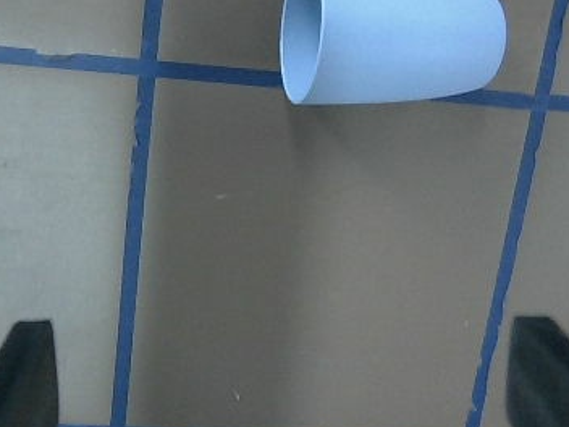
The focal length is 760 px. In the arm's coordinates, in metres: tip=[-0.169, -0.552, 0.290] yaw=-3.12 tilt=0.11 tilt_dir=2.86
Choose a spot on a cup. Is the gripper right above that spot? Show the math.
Cup: at (372, 31)
Going straight down, the gripper lands at: (206, 99)
Gap right in the image ≈ 0.078 m
Gap up in the image ≈ 0.043 m
Image right, in the arm's axes = (cos(yaw), sin(yaw)) = (cos(-3.12), sin(-3.12)) = (-1.000, -0.022)
Image up, in the arm's axes = (-sin(yaw), cos(yaw)) = (0.022, -1.000)
Move = gap right * image right + gap up * image up = 0.078 * (-1.000, -0.022) + 0.043 * (0.022, -1.000) = (-0.077, -0.045) m
New position = tip + move = (-0.169, -0.552) + (-0.077, -0.045) = (-0.246, -0.597) m
Length of the move = sqrt((-0.077)^2 + (-0.045)^2) = 0.089 m
Lined up (within 0.02 m)? 0.089 >= 0.02, so no
